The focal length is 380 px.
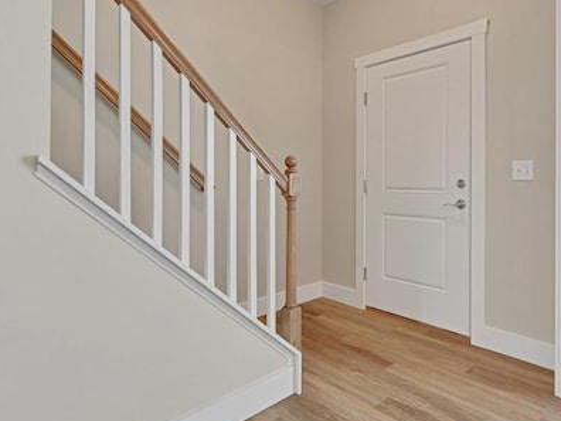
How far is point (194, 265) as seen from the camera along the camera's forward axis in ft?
8.41

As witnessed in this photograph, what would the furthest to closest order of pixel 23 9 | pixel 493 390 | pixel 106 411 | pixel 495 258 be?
pixel 495 258 → pixel 493 390 → pixel 106 411 → pixel 23 9

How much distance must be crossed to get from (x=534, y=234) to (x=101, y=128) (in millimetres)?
2485

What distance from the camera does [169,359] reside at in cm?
148

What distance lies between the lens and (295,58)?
3.06 meters

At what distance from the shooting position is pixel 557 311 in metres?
1.62

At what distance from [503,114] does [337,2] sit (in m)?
1.78

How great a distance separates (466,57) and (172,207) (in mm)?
2118

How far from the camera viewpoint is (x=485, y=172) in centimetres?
220

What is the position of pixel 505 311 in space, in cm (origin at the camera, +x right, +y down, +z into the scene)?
(137, 61, 217)

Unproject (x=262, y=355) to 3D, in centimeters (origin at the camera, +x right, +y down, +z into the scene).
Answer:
(-6, 63, 176)

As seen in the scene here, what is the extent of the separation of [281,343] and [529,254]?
1491 millimetres

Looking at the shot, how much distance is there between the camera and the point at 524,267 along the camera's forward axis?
81.2 inches

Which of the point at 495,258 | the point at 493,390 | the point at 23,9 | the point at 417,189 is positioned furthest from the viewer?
the point at 417,189

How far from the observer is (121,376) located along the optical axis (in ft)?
4.52

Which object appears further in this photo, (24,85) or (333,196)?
(333,196)

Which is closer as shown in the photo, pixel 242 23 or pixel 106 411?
pixel 106 411

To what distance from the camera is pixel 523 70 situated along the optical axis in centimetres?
197

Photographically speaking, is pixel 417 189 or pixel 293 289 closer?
pixel 293 289

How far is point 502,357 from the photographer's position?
6.97 ft

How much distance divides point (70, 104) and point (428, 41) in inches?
86.5

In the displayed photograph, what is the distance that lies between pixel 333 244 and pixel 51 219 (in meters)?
2.36

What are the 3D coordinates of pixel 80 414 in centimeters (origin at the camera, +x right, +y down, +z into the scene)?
(-59, 61, 132)
